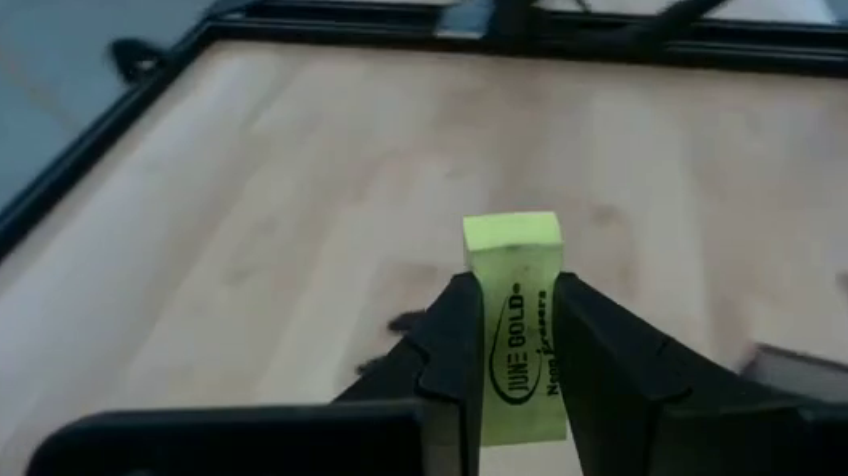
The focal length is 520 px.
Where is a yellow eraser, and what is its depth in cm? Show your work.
Location: (515, 241)
Endpoints: (511, 213), (530, 441)
Span in the image = √((530 - 511)² + (441 - 213)²) = 229 px
Actual span ≈ 4.7 cm
Depth = focal length · actual span / span in the image = 520 · 4.7 / 229 = 10.7 cm
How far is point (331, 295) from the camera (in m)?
0.371
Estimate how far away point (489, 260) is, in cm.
10.2
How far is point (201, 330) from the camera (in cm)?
35.6
